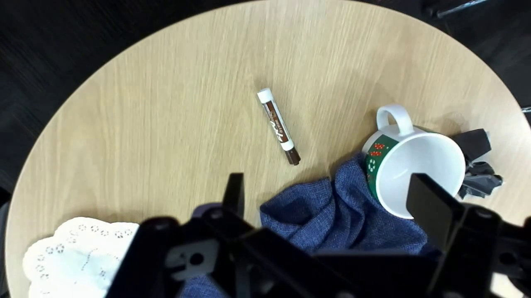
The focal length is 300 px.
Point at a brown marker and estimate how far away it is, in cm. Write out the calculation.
Location: (278, 126)
Opposite edges: (262, 89), (295, 165)
Apparent size = √((295 - 262)² + (165 - 89)²) = 83 px
Physical size ≈ 11.8 cm
Distance from the camera = focal length × physical size / apparent size = 300 × 11.8 / 83 = 42.7 cm
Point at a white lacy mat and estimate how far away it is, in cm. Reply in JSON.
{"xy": [70, 260], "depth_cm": 45.0}
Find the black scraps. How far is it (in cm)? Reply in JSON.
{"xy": [472, 143], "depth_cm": 43.2}
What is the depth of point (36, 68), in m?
1.027
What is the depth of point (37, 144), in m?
0.398
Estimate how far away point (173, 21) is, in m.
1.038
